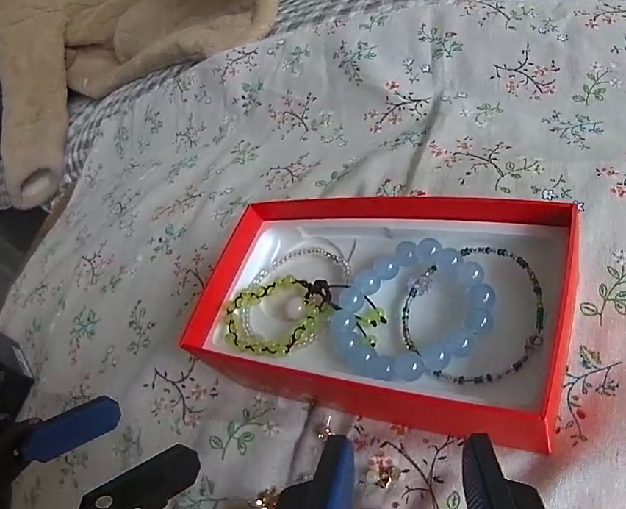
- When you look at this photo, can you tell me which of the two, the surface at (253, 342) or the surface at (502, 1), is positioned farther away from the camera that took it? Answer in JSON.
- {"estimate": "surface at (502, 1)"}
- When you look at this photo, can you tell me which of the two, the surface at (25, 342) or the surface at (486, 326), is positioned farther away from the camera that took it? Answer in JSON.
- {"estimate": "surface at (25, 342)"}
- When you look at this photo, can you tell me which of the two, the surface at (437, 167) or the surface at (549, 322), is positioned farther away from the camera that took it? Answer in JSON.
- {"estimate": "surface at (437, 167)"}
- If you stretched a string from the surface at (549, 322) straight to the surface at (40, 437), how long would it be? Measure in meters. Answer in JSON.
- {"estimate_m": 0.237}
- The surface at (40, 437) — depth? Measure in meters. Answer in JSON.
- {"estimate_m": 0.182}
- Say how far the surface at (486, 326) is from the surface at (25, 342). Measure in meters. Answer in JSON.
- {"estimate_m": 0.474}
